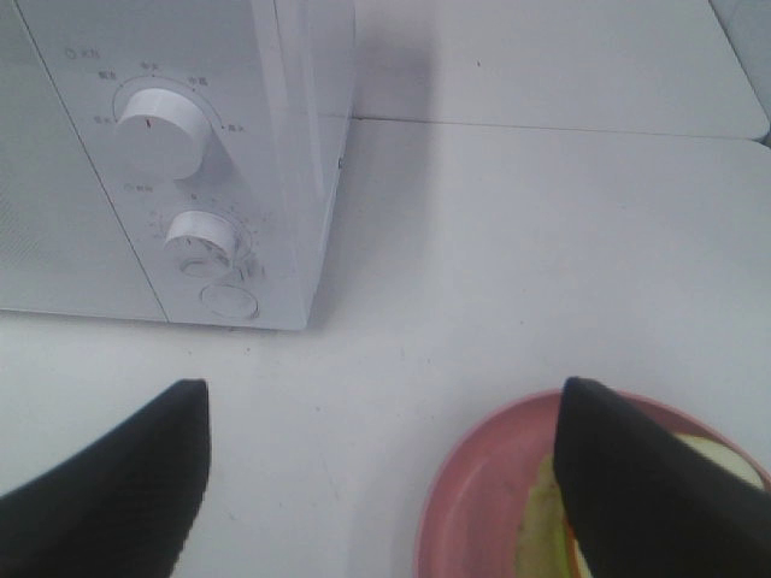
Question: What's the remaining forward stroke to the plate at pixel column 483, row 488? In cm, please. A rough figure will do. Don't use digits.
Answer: Eighteen centimetres

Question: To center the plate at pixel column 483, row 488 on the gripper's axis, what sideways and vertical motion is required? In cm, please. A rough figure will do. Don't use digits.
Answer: Six centimetres right, seventeen centimetres down

